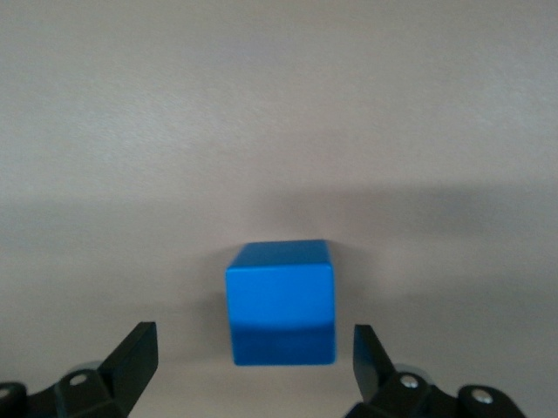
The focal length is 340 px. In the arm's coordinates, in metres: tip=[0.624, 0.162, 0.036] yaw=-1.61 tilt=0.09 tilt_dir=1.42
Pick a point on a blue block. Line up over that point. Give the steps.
Blue block: pixel (281, 300)
Where the gripper would land: (259, 333)
Gap right in the image ≈ 0.012 m
Gap up in the image ≈ 0.020 m
Image right, in the arm's axes = (cos(yaw), sin(yaw)) = (cos(-1.61), sin(-1.61)) = (-0.039, -0.999)
Image up, in the arm's axes = (-sin(yaw), cos(yaw)) = (0.999, -0.039)
Move = gap right × image right + gap up × image up = 0.012 × (-0.039, -0.999) + 0.020 × (0.999, -0.039) = (0.020, -0.013) m
New position = tip + move = (0.624, 0.162) + (0.020, -0.013) = (0.644, 0.149) m
Length of the move = √(0.020² + (-0.013)²) = 0.024 m
Lined up before the move (within 0.02 m)? 0.024 ≥ 0.02, so no
